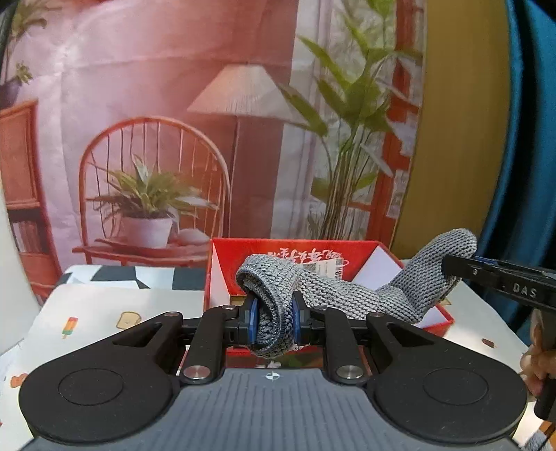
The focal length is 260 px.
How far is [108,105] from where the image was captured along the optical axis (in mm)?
472

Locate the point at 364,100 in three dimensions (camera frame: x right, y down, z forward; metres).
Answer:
(0.235, -0.348, 0.578)

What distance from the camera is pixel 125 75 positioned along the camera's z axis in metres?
0.450

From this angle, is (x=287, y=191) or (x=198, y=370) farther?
(x=287, y=191)

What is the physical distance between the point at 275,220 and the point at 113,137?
1.557 ft

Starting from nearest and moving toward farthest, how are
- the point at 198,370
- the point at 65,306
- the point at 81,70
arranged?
the point at 198,370 < the point at 65,306 < the point at 81,70

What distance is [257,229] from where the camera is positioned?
2.285ft

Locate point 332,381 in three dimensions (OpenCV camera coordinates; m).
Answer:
(0.015, 0.037, 0.057)

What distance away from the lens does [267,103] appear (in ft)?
1.806

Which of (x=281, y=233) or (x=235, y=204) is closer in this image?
(x=235, y=204)

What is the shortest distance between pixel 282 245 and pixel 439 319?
272 millimetres

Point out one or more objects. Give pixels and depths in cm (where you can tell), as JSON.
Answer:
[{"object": "red box", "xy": [222, 274]}, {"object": "tabletop", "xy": [104, 309], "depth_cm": 38.9}]

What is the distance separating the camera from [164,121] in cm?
52.3

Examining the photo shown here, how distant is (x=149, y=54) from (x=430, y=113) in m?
0.762

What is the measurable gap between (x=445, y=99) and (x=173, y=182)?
0.793m

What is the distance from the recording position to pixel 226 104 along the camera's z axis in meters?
0.535

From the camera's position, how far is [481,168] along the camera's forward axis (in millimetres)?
574

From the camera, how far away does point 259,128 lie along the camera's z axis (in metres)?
0.575
